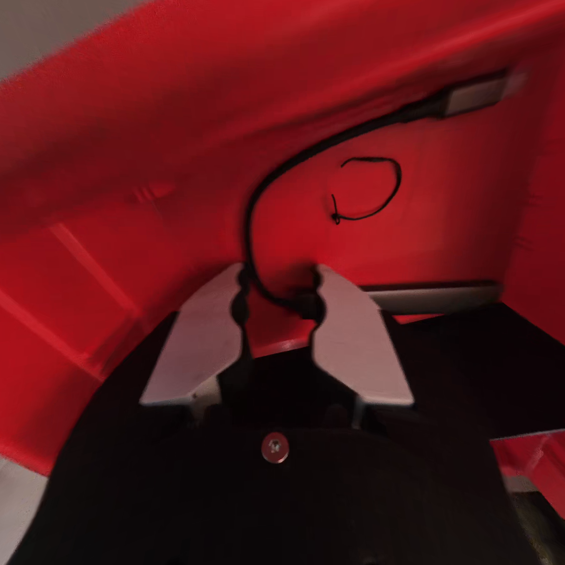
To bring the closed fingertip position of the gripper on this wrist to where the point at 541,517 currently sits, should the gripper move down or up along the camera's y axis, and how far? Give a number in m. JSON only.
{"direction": "down", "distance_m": 0.407}

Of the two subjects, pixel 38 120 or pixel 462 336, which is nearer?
pixel 38 120

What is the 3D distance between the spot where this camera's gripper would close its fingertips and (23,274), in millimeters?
106

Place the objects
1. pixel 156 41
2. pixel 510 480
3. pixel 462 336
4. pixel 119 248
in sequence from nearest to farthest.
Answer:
pixel 156 41 < pixel 119 248 < pixel 462 336 < pixel 510 480

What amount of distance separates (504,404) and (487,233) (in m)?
0.09

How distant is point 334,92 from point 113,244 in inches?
3.73

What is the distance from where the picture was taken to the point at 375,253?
0.454 feet

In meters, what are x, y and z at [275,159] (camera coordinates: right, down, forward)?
(-0.003, -0.058, 0.113)

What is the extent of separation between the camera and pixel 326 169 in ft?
0.38

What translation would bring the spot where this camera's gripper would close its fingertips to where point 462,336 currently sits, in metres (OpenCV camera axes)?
(0.115, 0.044, 0.007)

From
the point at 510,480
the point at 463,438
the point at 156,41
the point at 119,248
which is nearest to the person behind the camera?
the point at 156,41

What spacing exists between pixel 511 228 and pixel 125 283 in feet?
0.65

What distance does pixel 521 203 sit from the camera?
0.406 ft

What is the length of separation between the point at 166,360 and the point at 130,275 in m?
0.05

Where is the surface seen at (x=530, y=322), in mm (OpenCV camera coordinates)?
(150, 24, 144)

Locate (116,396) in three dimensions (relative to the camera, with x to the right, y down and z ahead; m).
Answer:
(-0.045, 0.031, 0.064)

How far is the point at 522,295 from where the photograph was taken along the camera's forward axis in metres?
0.14

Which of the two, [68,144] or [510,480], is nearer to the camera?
[68,144]

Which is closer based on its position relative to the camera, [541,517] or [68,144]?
[68,144]

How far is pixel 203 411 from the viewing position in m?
0.07

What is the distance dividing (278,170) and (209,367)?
9.2cm

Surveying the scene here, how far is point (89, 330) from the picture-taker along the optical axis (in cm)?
8.2

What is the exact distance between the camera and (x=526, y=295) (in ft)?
0.46

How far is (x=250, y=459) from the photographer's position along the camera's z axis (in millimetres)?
48

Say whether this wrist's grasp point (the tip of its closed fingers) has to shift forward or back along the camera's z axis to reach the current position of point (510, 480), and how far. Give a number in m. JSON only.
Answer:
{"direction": "forward", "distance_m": 0.185}

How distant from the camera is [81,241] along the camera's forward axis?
83 mm

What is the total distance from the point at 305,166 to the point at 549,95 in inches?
4.10
